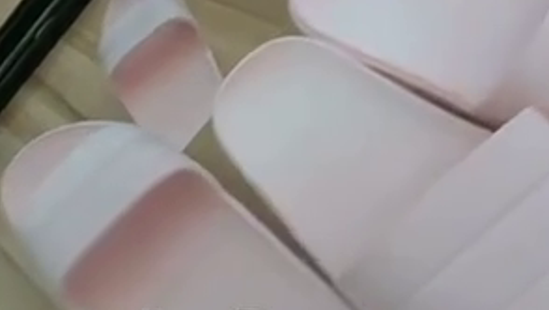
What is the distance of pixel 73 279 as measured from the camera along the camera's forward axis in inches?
10.65

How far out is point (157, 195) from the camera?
0.28 metres

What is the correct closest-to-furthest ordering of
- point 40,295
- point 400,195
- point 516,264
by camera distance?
1. point 516,264
2. point 400,195
3. point 40,295

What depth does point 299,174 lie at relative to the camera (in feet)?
0.94

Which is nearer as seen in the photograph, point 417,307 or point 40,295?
point 417,307

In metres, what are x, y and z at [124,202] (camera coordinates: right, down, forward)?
(-0.071, 0.022, 0.278)

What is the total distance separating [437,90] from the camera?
0.29m

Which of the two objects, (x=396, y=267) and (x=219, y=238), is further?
(x=219, y=238)

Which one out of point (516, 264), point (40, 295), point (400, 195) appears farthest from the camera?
point (40, 295)

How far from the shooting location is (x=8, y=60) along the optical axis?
66.4cm

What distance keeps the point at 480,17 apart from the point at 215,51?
0.32m

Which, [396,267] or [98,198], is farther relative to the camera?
[98,198]

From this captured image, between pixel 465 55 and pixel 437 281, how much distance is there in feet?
0.36

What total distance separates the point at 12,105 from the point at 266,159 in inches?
17.89

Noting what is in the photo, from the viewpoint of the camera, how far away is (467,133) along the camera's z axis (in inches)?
10.82

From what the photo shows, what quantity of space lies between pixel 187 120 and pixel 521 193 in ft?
1.17

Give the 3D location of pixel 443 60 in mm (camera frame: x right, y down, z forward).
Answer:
(72, -40, 295)

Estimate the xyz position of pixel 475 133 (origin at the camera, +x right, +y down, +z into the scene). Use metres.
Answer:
(0.080, -0.008, 0.274)

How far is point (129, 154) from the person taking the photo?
11.76 inches

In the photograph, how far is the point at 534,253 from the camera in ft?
0.73

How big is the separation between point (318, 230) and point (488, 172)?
7.1 cm

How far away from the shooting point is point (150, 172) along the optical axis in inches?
11.26

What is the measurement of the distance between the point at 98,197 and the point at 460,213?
0.16 meters
